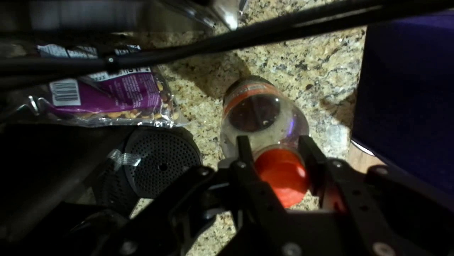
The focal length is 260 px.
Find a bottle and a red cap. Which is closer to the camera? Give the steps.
Bottle: pixel (262, 116), depth ~ 19.1 cm
Red cap: pixel (279, 167), depth ~ 13.7 cm
Depths: 13.7 < 19.1
Closer: red cap
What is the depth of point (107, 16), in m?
0.324
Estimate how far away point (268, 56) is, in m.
0.374
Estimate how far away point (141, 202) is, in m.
0.464
